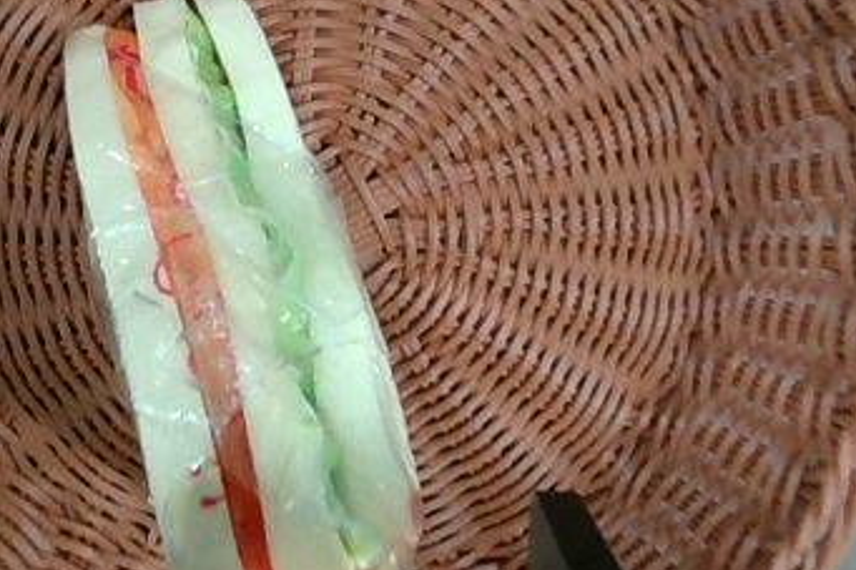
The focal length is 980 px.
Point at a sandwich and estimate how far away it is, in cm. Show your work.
Pixel: (242, 332)
Opposite edges: (117, 355), (366, 294)
Size in the image = sqrt((366 - 117)**2 + (355 - 294)**2) = 256 px
Real size ~ 5.1 cm
Distance = focal length * real size / size in the image = 980 * 5.1 / 256 = 19.5 cm
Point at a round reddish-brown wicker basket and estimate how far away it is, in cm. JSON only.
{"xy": [641, 84], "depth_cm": 26.2}
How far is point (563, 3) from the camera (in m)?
0.26
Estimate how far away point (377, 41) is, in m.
0.26
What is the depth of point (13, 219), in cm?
26.6
